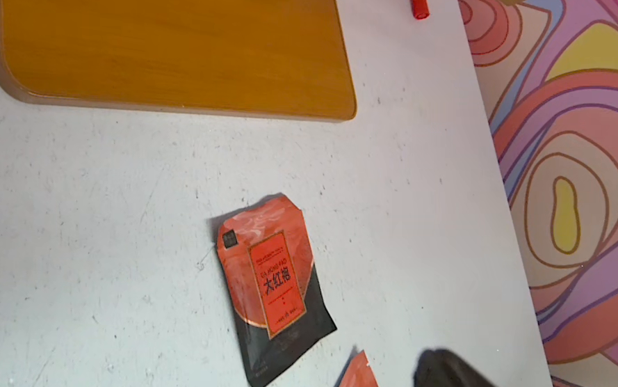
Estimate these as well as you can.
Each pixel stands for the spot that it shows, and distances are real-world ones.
<question>How far is pixel 568,195 located from pixel 351,35?</question>
<answer>0.445 m.</answer>
<question>Estimate depth: pixel 568,195.</question>
<answer>0.745 m.</answer>
<question>which one closer to camera, pixel 351,35 or pixel 192,187?</question>
<answer>Pixel 192,187.</answer>
<question>Kindly provide the distance between pixel 192,187 and pixel 348,314.</question>
<answer>0.160 m.</answer>
<question>Tell me: pixel 581,299 or pixel 211,200, which is nearer the camera?</question>
<answer>Pixel 211,200.</answer>
<question>Is the separation between pixel 348,314 and the camera under 0.2 m?</question>
<answer>No.</answer>
<question>Give me the depth of pixel 441,310.</question>
<answer>0.484 m.</answer>
